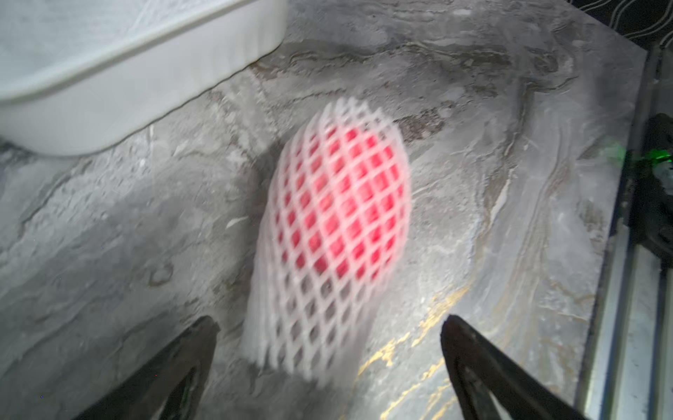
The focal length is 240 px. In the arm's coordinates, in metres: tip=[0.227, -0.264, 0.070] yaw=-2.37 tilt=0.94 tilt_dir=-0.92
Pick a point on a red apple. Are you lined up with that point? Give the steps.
Red apple: pixel (346, 204)
Spot straight below the gripper: (316, 329)
Gap right in the picture ≈ 0.006 m
Gap up in the picture ≈ 0.052 m
Picture right, in the arm's axes = (cos(yaw), sin(yaw)) = (cos(-2.37), sin(-2.37)) = (-0.717, -0.697)
Picture up, in the arm's axes = (-sin(yaw), cos(yaw)) = (0.697, -0.717)
Move = gap right · picture right + gap up · picture up = 0.006 · (-0.717, -0.697) + 0.052 · (0.697, -0.717) = (0.032, -0.041) m
Target = tip + move = (0.227, -0.264) + (0.032, -0.041) = (0.259, -0.305) m
Length of the move = √(0.032² + (-0.041)²) = 0.052 m
Lined up (within 0.02 m)? 0.052 ≥ 0.02, so no
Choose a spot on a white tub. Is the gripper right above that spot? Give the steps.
White tub: pixel (127, 98)
Spot straight below the gripper: (316, 329)
Gap right in the picture ≈ -0.123 m
Gap up in the picture ≈ 0.119 m
Picture right, in the arm's axes = (cos(yaw), sin(yaw)) = (cos(-2.37), sin(-2.37)) = (-0.717, -0.697)
Picture up, in the arm's axes = (-sin(yaw), cos(yaw)) = (0.697, -0.717)
Move = gap right · picture right + gap up · picture up = -0.123 · (-0.717, -0.697) + 0.119 · (0.697, -0.717) = (0.171, 0.000) m
Target = tip + move = (0.227, -0.264) + (0.171, 0.000) = (0.398, -0.264) m
Length of the move = √(0.171² + 0.000²) = 0.171 m
Lined up (within 0.02 m)? 0.171 ≥ 0.02, so no
